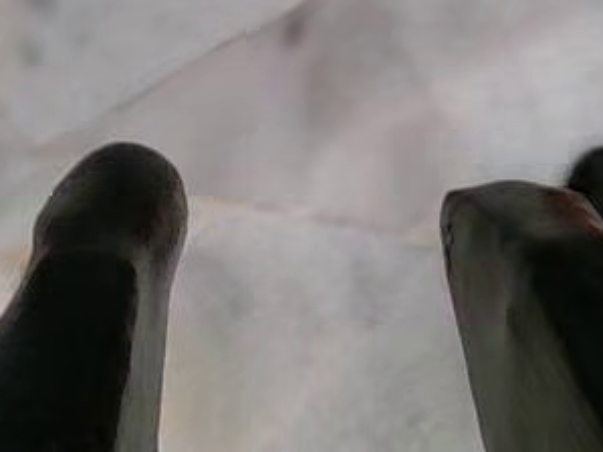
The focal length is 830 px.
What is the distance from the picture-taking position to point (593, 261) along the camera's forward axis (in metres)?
0.075

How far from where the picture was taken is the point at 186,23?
0.633 m

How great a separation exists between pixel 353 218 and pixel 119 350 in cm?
56.7

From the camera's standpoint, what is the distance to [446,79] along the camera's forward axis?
610mm

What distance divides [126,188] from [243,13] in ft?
1.842

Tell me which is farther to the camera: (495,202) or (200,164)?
(200,164)

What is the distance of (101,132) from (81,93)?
0.036m

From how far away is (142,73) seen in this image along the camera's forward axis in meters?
0.643

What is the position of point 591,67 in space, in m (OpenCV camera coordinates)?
(0.209, -0.115, 0.595)

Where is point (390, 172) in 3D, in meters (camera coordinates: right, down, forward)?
(0.066, -0.041, 0.622)

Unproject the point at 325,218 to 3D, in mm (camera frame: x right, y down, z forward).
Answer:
(18, -6, 632)

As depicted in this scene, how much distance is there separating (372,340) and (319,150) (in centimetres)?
15.0

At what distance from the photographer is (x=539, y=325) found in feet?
0.241

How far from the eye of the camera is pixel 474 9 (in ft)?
1.973

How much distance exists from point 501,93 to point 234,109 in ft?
0.660

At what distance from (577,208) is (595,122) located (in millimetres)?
549

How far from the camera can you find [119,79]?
0.645m

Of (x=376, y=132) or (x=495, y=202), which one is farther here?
(x=376, y=132)

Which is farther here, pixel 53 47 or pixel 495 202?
pixel 53 47

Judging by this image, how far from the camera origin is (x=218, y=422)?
0.658m

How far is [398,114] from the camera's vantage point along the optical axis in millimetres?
617
